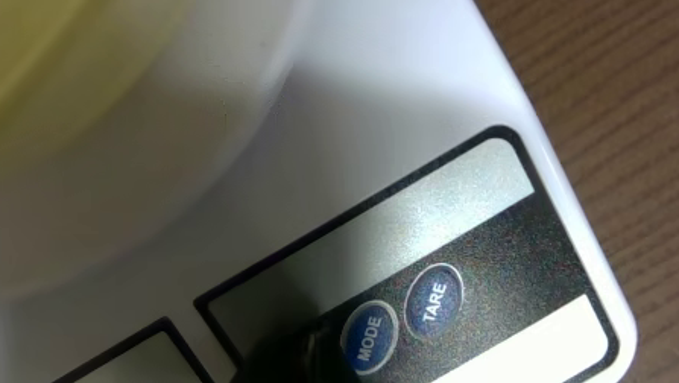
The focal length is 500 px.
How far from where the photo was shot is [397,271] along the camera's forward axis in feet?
0.310

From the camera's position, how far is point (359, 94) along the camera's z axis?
0.294 ft

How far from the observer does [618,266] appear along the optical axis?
0.119 meters

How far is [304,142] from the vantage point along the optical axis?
89 millimetres

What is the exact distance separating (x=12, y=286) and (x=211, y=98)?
49 millimetres

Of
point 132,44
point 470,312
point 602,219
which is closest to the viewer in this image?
point 132,44

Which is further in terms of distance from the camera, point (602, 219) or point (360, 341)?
point (602, 219)

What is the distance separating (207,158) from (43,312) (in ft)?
0.142

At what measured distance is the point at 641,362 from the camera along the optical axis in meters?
0.120

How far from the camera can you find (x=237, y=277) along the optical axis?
3.57 inches

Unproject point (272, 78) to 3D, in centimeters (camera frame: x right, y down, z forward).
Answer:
(-1.2, -2.0, 8.5)

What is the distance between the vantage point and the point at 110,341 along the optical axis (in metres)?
0.089

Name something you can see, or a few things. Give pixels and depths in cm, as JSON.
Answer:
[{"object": "scale", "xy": [521, 246], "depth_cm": 9.7}, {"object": "MODE button", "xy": [368, 335], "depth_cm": 9.6}, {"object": "TARE button", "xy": [433, 298], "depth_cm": 9.6}]

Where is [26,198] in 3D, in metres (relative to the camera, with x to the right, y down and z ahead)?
(-0.053, 0.001, 0.078)

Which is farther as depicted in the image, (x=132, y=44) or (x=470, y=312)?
(x=470, y=312)

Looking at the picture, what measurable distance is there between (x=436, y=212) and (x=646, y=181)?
0.058 meters

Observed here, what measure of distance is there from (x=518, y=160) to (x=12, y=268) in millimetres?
93

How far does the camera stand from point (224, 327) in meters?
0.092
